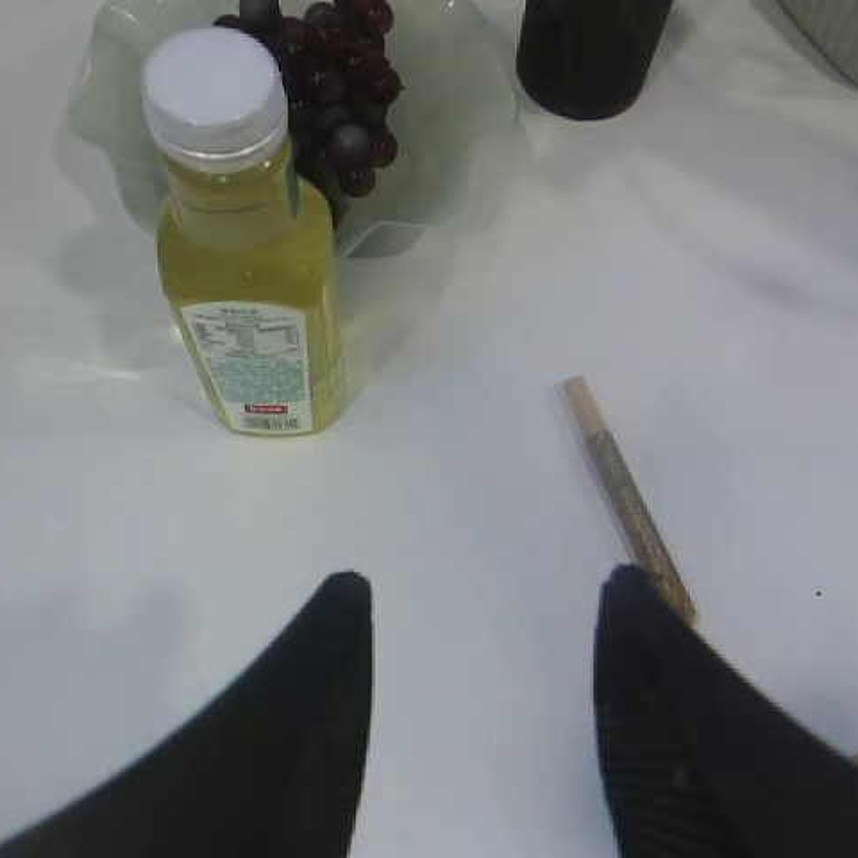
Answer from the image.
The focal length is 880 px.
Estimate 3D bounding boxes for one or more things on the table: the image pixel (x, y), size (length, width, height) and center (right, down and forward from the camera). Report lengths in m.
- yellow juice bottle: [247, 270], [0.058, 0.048, 0.203], [-0.065, -0.054, 0.342] m

